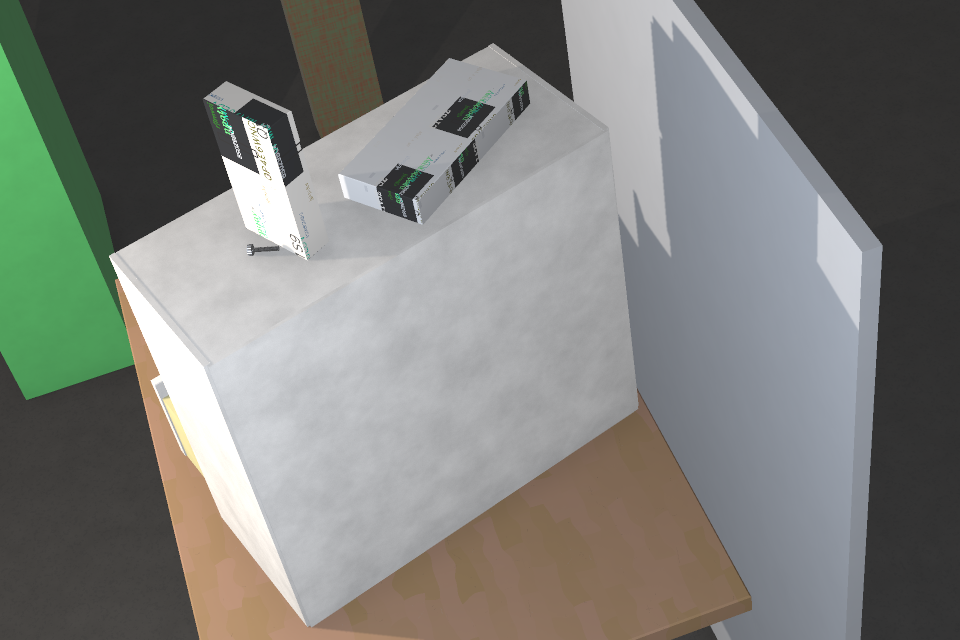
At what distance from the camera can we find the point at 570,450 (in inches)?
76.75

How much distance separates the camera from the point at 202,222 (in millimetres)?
1656

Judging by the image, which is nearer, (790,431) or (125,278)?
(125,278)

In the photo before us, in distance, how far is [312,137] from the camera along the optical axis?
12.070 ft

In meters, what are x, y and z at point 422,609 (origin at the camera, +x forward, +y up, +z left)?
(1.829, -0.332, 0.066)

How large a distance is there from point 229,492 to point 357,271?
14.47 inches

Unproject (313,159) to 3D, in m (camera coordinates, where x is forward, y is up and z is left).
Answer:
(1.701, 0.171, 0.178)

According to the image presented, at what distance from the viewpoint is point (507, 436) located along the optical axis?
73.07 inches

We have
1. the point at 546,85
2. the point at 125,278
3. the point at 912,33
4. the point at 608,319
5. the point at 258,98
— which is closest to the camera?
the point at 258,98

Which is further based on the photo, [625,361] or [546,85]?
[625,361]

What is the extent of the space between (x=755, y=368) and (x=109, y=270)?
174.0 cm

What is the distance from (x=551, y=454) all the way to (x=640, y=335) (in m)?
0.547

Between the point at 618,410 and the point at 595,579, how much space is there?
235 mm

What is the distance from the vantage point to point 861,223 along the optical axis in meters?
1.456

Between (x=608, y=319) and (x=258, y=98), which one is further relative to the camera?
(x=608, y=319)

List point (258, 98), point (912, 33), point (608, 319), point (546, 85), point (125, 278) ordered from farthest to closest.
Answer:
point (912, 33) > point (608, 319) > point (546, 85) > point (125, 278) > point (258, 98)

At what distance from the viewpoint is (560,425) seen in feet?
6.258

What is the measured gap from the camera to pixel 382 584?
1860 millimetres

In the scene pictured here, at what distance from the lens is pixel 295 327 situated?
155.0 centimetres

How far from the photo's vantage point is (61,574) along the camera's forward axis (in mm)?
2909

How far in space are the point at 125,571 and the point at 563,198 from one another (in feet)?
5.019

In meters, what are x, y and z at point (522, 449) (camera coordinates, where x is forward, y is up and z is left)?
(1.888, -0.153, -0.050)

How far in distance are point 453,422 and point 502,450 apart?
0.355 feet
